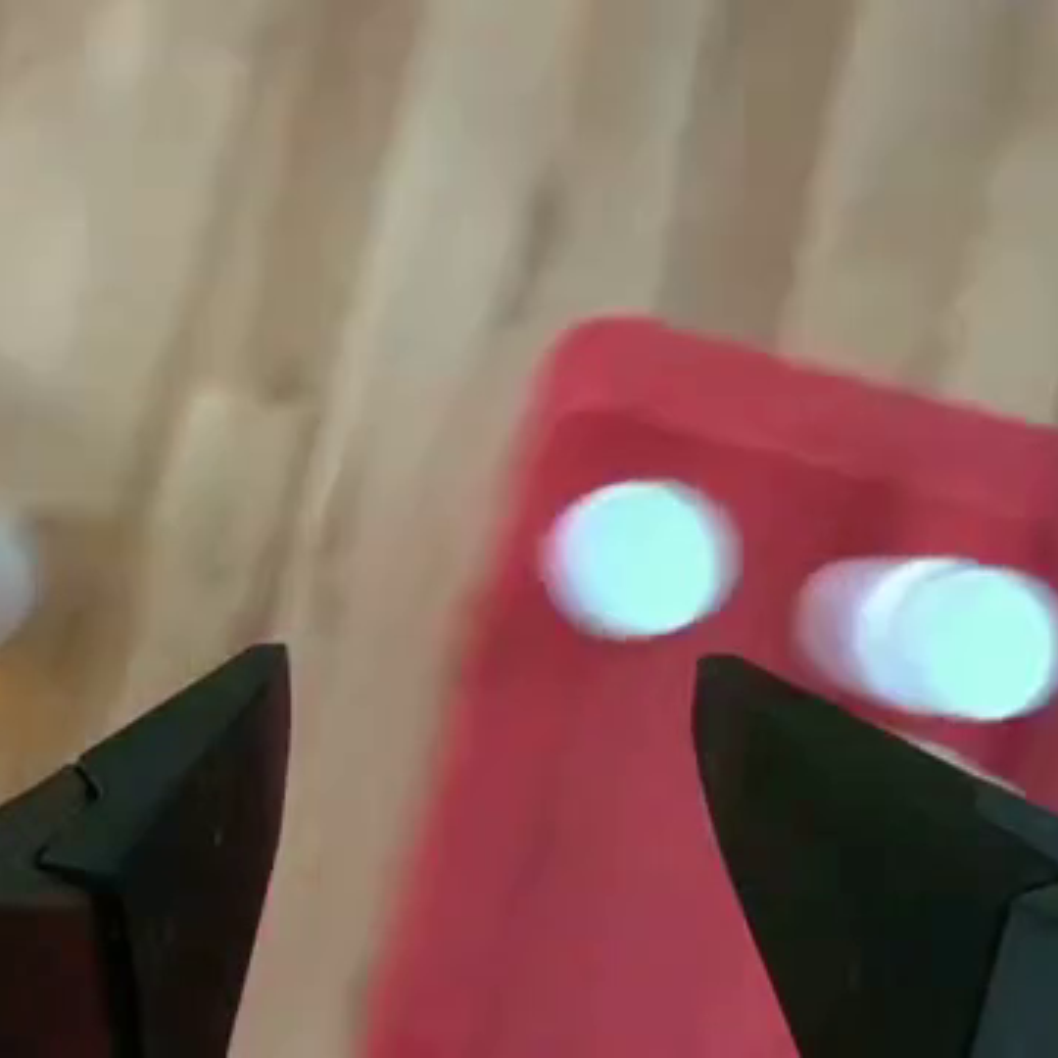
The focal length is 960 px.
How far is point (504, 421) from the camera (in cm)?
29.8
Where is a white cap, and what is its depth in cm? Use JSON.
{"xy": [639, 548], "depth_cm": 22.4}
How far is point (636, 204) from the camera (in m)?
0.298
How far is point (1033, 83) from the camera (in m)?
0.294
